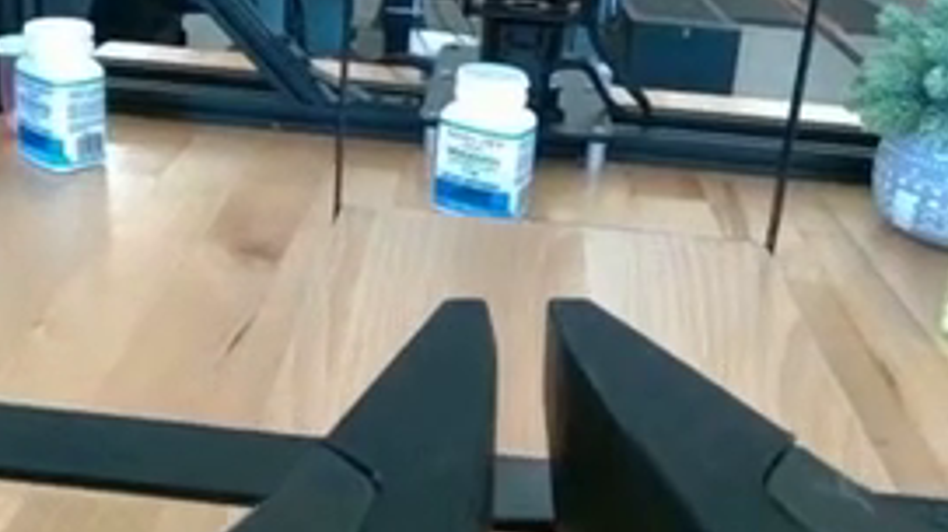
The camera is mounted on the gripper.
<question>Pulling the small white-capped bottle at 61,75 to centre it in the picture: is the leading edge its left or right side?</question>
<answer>right</answer>
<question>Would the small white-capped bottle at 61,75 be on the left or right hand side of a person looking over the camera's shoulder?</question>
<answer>left</answer>
